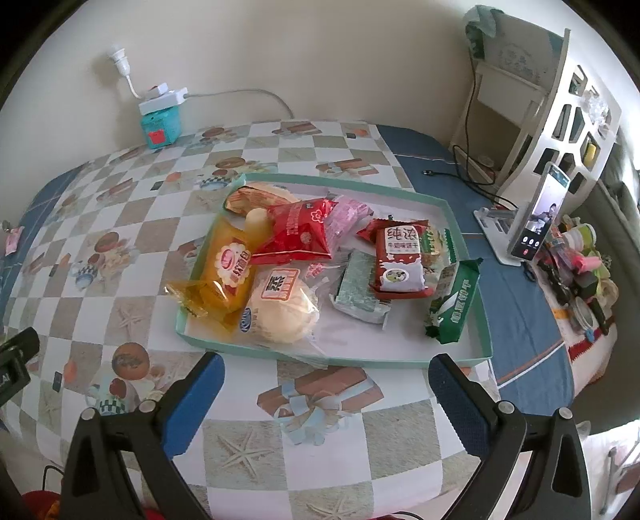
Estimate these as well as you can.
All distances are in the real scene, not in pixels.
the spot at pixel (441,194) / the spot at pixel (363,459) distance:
16 inches
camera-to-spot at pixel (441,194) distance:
15 inches
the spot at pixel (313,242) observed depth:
8 inches
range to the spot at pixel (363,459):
6 inches
